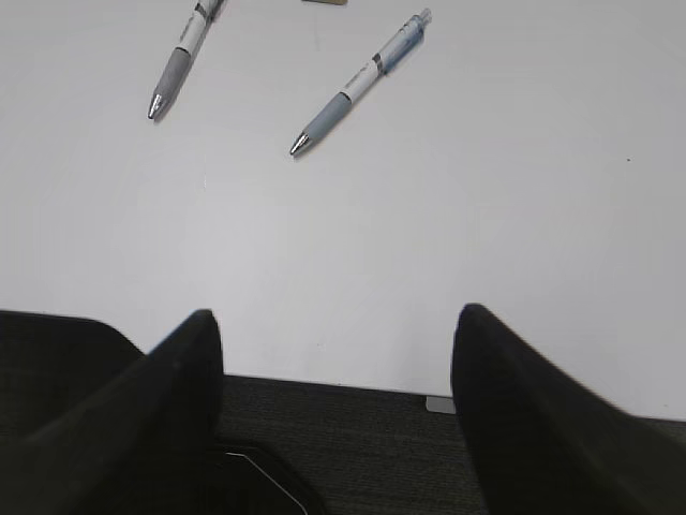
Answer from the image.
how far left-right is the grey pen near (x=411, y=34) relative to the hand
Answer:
Probably 5.5 cm to the right.
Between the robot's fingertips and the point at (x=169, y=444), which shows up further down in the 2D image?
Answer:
In the 2D image, the point at (x=169, y=444) appears further down.
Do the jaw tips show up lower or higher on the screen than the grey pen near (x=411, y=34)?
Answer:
In the image, the jaw tips appear lower than the grey pen near (x=411, y=34).
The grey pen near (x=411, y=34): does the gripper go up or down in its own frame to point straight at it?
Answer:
The gripper should go up.
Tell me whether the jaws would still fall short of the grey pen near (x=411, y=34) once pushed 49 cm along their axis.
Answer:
No.
